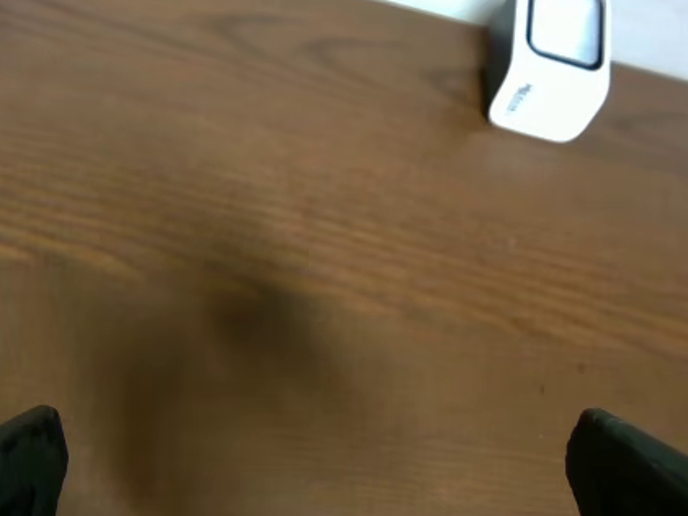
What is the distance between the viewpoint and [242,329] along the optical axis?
311 millimetres

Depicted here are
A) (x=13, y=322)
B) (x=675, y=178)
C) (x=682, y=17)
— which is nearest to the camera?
(x=13, y=322)

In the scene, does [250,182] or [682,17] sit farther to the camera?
[682,17]

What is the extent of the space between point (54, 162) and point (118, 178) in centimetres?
4.2

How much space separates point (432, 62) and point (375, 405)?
1.086 feet

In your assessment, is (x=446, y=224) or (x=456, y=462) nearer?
(x=456, y=462)

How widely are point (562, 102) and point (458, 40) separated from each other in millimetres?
137

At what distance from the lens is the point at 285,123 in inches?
15.93

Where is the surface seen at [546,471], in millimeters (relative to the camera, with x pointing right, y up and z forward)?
(118, -125, 320)

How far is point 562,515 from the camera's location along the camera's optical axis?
30.8 cm

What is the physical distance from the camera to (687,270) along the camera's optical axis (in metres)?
0.443

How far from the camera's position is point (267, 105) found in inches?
16.13

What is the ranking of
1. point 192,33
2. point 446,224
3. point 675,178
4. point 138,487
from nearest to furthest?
point 138,487 → point 446,224 → point 192,33 → point 675,178

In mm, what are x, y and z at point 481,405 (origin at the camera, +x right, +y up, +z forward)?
(83, -90, 329)

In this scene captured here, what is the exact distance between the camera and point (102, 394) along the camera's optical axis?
27.0 centimetres

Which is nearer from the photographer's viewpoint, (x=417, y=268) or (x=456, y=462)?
(x=456, y=462)

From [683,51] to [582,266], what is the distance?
0.329m

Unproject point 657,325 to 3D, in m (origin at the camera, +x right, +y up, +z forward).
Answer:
(0.230, -0.050, 0.403)

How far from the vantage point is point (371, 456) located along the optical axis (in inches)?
11.59

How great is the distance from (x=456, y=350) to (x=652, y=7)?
429 mm

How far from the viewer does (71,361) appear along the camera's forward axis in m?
0.273

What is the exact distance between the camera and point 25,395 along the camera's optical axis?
0.259 m

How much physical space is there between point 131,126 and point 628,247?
1.290ft
